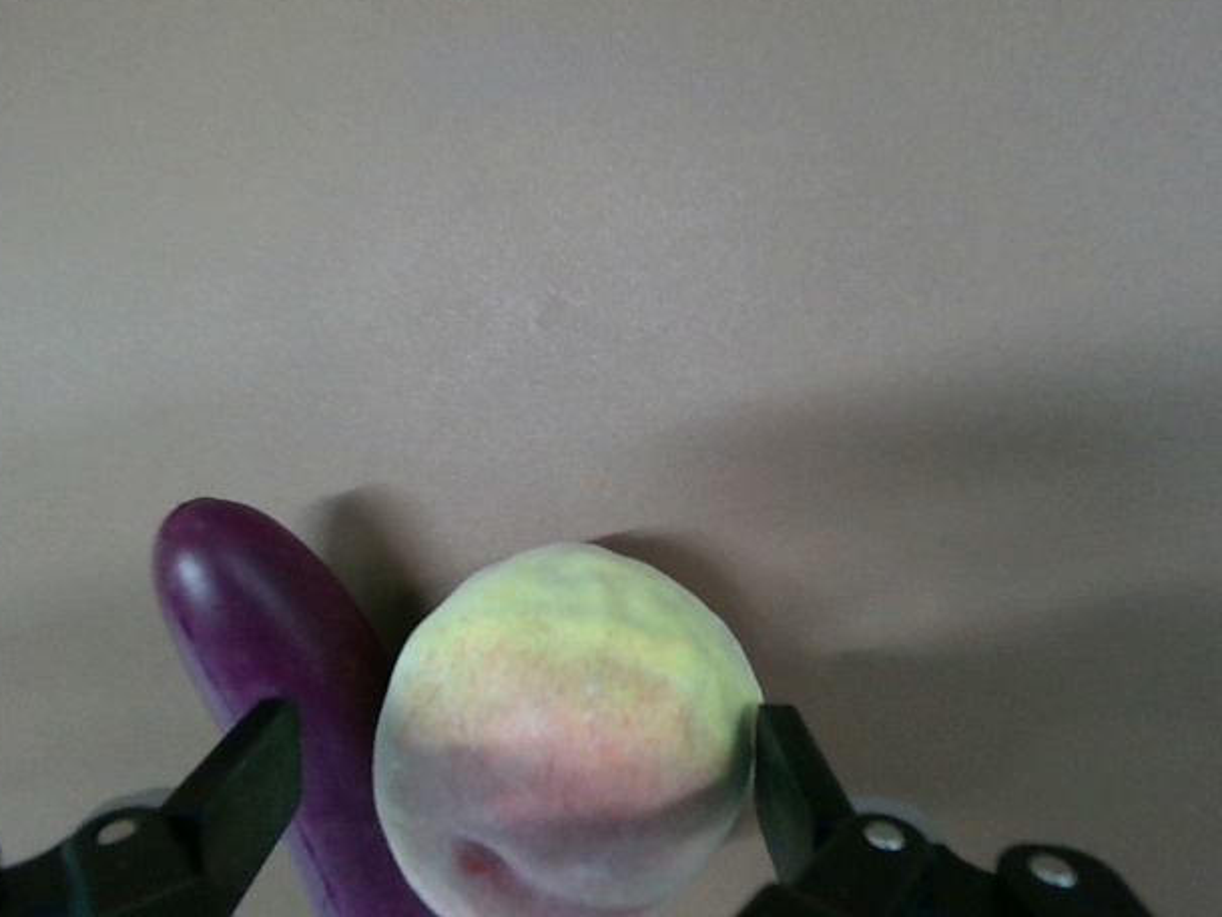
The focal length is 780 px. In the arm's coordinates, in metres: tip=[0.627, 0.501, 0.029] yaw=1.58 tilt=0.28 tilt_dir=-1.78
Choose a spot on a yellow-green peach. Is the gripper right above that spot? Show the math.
Yellow-green peach: pixel (570, 725)
Where the gripper would land: (534, 721)
Error right in the picture ≈ 0.017 m
Error up in the picture ≈ 0.014 m
Picture right, in the arm's axes = (cos(yaw), sin(yaw)) = (cos(1.58), sin(1.58)) = (-0.009, 1.000)
Picture up, in the arm's axes = (-sin(yaw), cos(yaw)) = (-1.000, -0.009)
Move = error right × picture right + error up × picture up = 0.017 × (-0.009, 1.000) + 0.014 × (-1.000, -0.009) = (-0.014, 0.017) m
Target = tip + move = (0.627, 0.501) + (-0.014, 0.017) = (0.613, 0.518) m
Length of the move = √((-0.014)² + 0.017²) = 0.022 m
Lined up (within 0.02 m)? 0.022 ≥ 0.02, so no
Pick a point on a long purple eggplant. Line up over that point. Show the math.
Long purple eggplant: pixel (257, 617)
Where the gripper would land: (534, 721)
Error right in the picture ≈ -0.055 m
Error up in the picture ≈ 0.023 m
Picture right, in the arm's axes = (cos(yaw), sin(yaw)) = (cos(1.58), sin(1.58)) = (-0.009, 1.000)
Picture up, in the arm's axes = (-sin(yaw), cos(yaw)) = (-1.000, -0.009)
Move = error right × picture right + error up × picture up = -0.055 × (-0.009, 1.000) + 0.023 × (-1.000, -0.009) = (-0.023, -0.055) m
Target = tip + move = (0.627, 0.501) + (-0.023, -0.055) = (0.604, 0.446) m
Length of the move = √((-0.023)² + (-0.055)²) = 0.060 m
Lined up before moving (within 0.02 m)? 0.060 ≥ 0.02, so no
